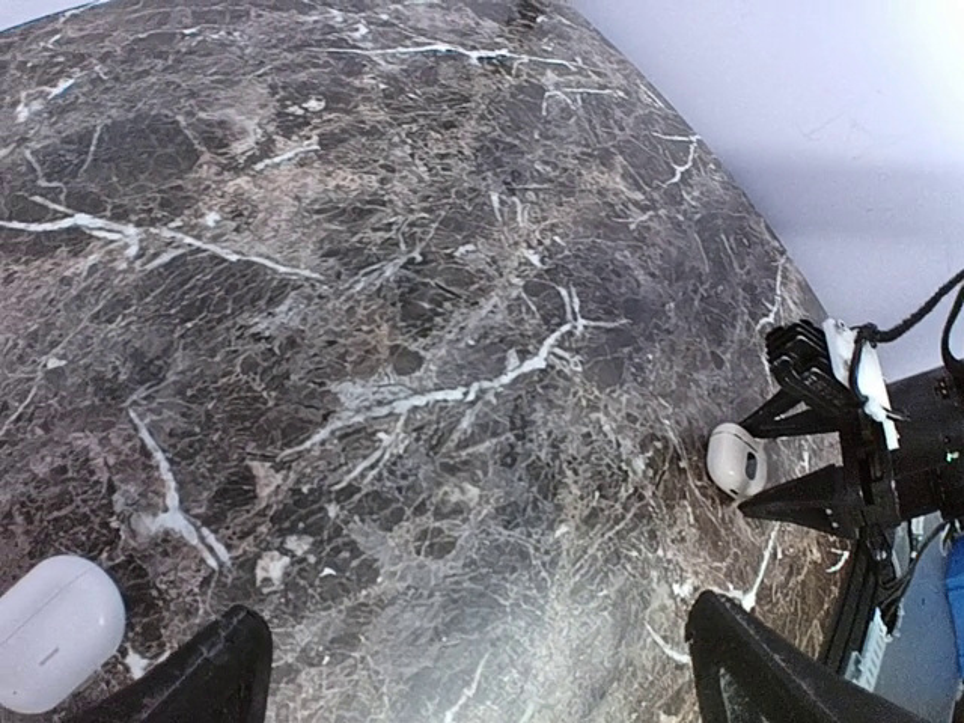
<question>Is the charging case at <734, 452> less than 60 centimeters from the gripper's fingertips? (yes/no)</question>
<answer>Yes</answer>
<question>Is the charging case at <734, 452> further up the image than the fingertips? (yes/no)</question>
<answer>Yes</answer>
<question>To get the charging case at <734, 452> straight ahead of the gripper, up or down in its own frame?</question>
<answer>Down</answer>
